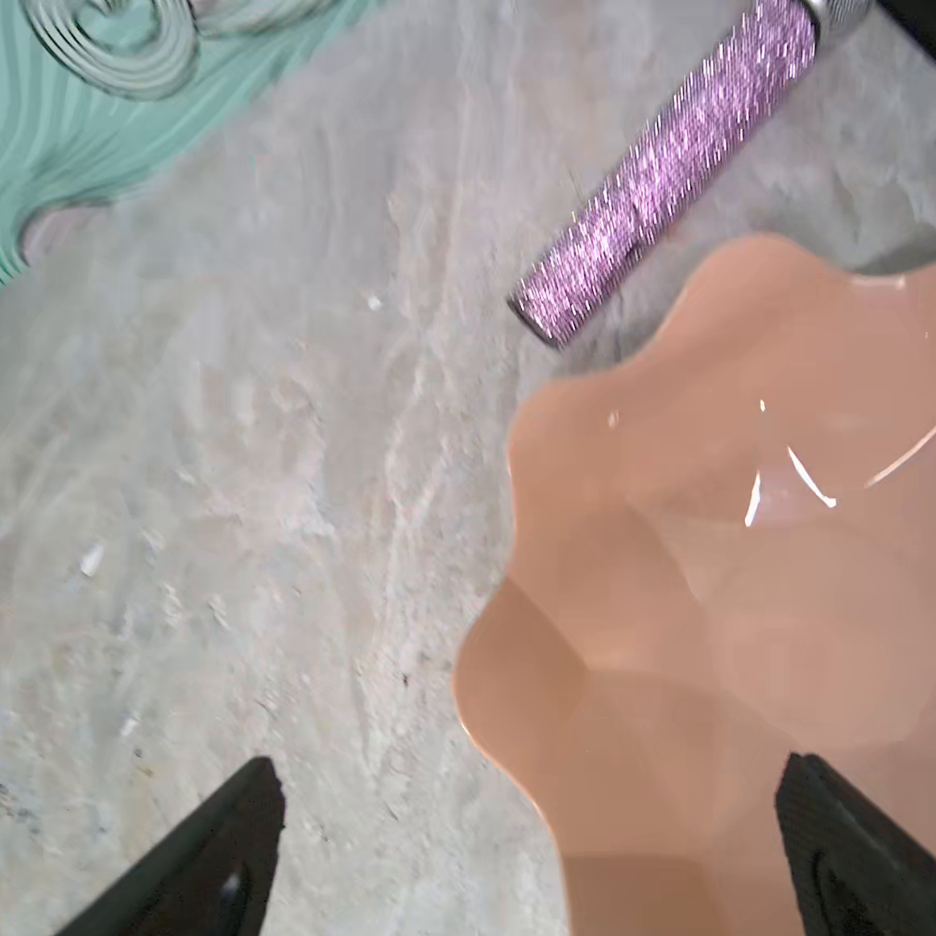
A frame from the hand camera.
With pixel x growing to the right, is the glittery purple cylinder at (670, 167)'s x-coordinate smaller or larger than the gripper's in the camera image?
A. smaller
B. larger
B
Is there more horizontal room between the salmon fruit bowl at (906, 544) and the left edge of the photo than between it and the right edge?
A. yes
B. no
A
